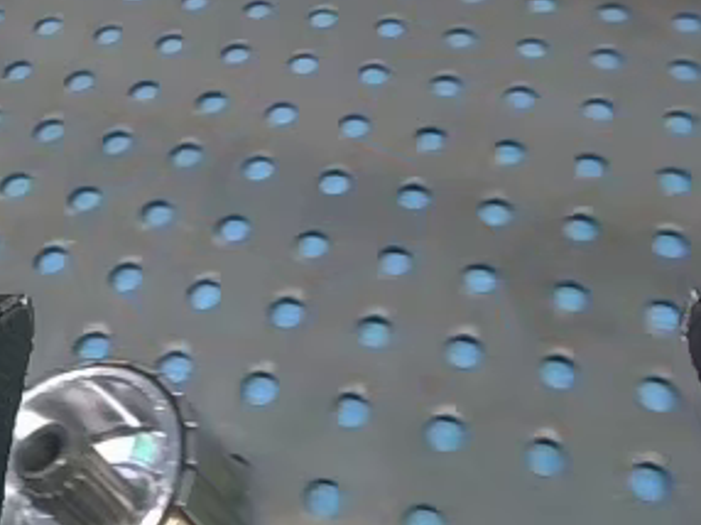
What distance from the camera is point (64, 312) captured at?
211mm

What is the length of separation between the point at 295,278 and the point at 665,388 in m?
0.078

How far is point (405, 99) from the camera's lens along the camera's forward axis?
246mm

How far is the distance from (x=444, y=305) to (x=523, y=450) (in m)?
0.035

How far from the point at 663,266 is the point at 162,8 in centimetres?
14.8

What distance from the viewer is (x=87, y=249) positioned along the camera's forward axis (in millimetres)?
221

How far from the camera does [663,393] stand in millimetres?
198

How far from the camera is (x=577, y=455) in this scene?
0.190m

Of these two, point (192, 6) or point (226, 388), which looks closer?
point (226, 388)

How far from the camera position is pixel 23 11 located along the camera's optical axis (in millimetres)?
267

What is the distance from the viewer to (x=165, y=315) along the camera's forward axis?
0.689ft

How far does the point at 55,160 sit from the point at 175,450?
109mm

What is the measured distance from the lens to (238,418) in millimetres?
195

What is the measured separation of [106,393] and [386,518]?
0.191ft

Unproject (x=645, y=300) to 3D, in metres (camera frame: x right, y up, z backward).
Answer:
(0.061, -0.008, -0.211)

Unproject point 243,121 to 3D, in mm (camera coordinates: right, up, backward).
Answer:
(-27, 36, -242)

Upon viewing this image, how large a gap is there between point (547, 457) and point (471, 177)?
0.228ft

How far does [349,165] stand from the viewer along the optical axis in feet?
0.766

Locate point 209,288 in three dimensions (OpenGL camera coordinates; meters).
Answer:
(-0.032, -0.006, -0.215)

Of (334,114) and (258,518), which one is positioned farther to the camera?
(334,114)

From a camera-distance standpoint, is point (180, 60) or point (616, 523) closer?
point (616, 523)
